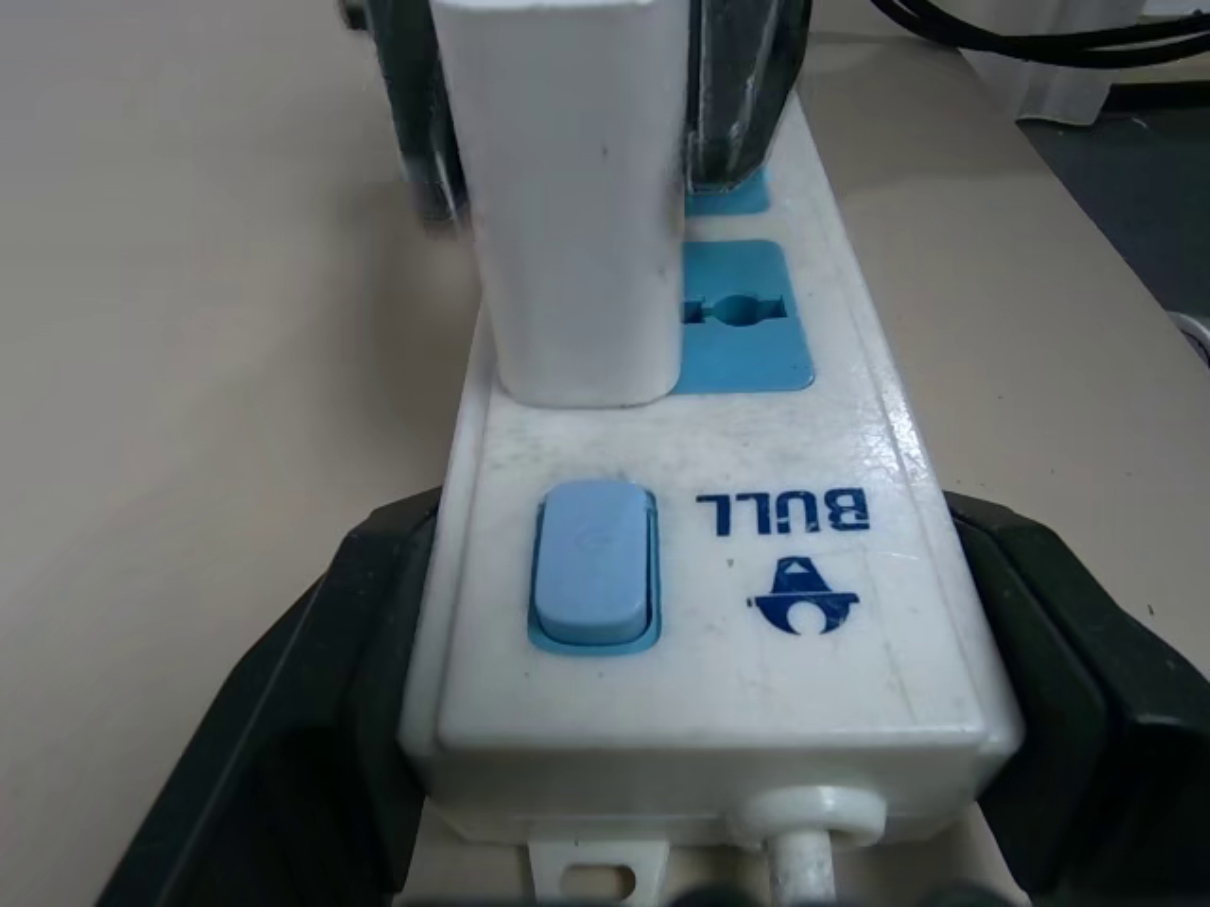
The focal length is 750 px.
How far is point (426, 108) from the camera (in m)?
0.070
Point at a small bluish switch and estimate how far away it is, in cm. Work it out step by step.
Pixel: (594, 528)
Edge pixels: (535, 563), (647, 563)
Span in the image = 647 - 535 = 112 px
Real span ≈ 1.1 cm
Depth = focal length · real span / span in the image = 750 · 1.1 / 112 = 7.4 cm
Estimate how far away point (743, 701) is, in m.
0.067
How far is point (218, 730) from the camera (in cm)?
6.1
